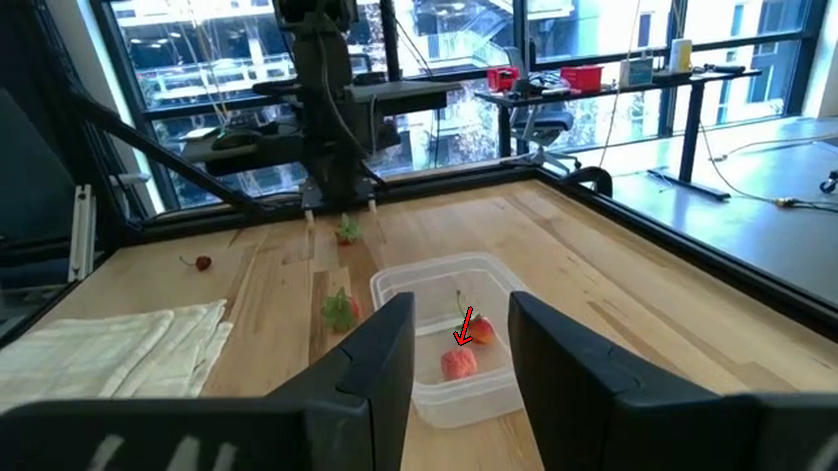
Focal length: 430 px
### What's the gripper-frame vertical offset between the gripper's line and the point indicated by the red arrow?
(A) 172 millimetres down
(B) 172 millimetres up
(A)

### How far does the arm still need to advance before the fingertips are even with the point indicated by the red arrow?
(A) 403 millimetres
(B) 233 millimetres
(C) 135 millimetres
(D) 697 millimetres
(B)

